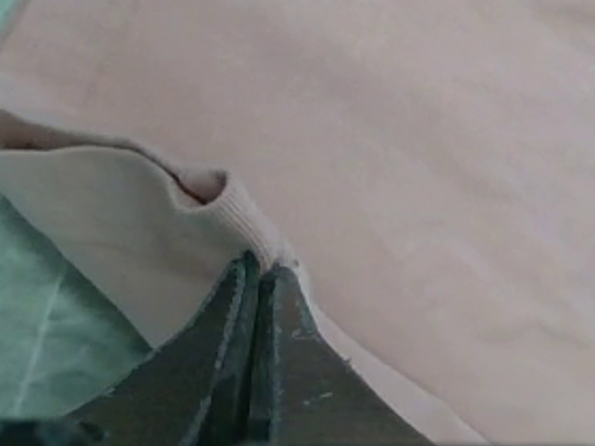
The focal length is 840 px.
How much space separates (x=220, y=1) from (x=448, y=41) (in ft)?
0.286

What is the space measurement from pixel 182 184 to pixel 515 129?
15.5 cm

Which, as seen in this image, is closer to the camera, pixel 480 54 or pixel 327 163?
pixel 327 163

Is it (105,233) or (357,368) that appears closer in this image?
(105,233)

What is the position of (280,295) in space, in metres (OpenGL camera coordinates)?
(-0.003, -0.011, -0.125)

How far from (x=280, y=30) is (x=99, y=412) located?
19.3 cm

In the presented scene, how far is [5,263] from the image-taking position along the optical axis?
221 mm

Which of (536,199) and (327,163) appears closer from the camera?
(327,163)

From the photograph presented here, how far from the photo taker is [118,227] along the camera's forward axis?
201 mm

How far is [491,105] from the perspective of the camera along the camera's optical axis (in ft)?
0.983

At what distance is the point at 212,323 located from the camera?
112 mm

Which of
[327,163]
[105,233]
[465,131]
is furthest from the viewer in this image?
[465,131]

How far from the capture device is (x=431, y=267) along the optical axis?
11.26 inches

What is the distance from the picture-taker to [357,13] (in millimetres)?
273

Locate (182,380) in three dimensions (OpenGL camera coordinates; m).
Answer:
(-0.013, -0.017, -0.092)

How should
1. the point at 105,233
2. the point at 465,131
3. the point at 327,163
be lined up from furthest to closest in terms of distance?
the point at 465,131, the point at 327,163, the point at 105,233

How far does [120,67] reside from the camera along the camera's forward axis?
23.5 cm

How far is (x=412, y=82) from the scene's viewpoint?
28.3cm

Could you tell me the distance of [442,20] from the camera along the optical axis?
11.40 inches

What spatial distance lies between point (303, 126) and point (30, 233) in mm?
89

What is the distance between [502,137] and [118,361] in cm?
15.7

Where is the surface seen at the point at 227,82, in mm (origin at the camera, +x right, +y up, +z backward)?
(-21, 43, -251)

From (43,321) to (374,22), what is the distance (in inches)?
5.56
